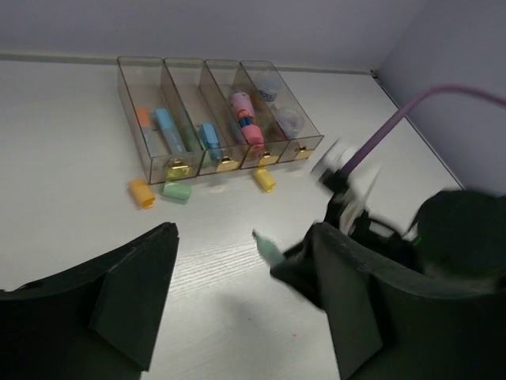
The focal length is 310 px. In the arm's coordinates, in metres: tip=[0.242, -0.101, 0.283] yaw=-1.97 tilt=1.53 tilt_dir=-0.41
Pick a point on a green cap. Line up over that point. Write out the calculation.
Green cap: pixel (178, 190)
Going straight down, the gripper lands at: (177, 342)
Gap right in the image ≈ -0.029 m
Gap up in the image ≈ 0.200 m
Image right, in the arm's axes = (cos(yaw), sin(yaw)) = (cos(-1.97), sin(-1.97)) = (-0.389, -0.921)
Image up, in the arm's axes = (-sin(yaw), cos(yaw)) = (0.921, -0.389)
Move = gap right × image right + gap up × image up = -0.029 × (-0.389, -0.921) + 0.200 × (0.921, -0.389) = (0.195, -0.051) m
Goal = tip + move = (0.242, -0.101) + (0.195, -0.051) = (0.437, -0.152) m
Length of the move = √(0.195² + (-0.051)²) = 0.202 m
Already lined up (within 0.02 m)? 0.202 ≥ 0.02, so no
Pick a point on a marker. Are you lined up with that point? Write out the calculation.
Marker: pixel (166, 123)
Going straight down, the gripper lands at: (177, 342)
Gap right in the image ≈ -0.069 m
Gap up in the image ≈ 0.326 m
Image right, in the arm's axes = (cos(yaw), sin(yaw)) = (cos(-1.97), sin(-1.97)) = (-0.389, -0.921)
Image up, in the arm's axes = (-sin(yaw), cos(yaw)) = (0.921, -0.389)
Move = gap right × image right + gap up × image up = -0.069 × (-0.389, -0.921) + 0.326 × (0.921, -0.389) = (0.327, -0.063) m
Goal = tip + move = (0.242, -0.101) + (0.327, -0.063) = (0.569, -0.164) m
Length of the move = √(0.327² + (-0.063)²) = 0.333 m
Lined up (within 0.02 m)? 0.333 ≥ 0.02, so no
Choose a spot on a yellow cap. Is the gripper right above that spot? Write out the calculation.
Yellow cap: pixel (143, 194)
Going straight down, the gripper lands at: (177, 342)
Gap right in the image ≈ -0.076 m
Gap up in the image ≈ 0.182 m
Image right, in the arm's axes = (cos(yaw), sin(yaw)) = (cos(-1.97), sin(-1.97)) = (-0.389, -0.921)
Image up, in the arm's axes = (-sin(yaw), cos(yaw)) = (0.921, -0.389)
Move = gap right × image right + gap up × image up = -0.076 × (-0.389, -0.921) + 0.182 × (0.921, -0.389) = (0.197, -0.001) m
Goal = tip + move = (0.242, -0.101) + (0.197, -0.001) = (0.439, -0.102) m
Length of the move = √(0.197² + (-0.001)²) = 0.197 m
Lined up (within 0.02 m)? 0.197 ≥ 0.02, so no
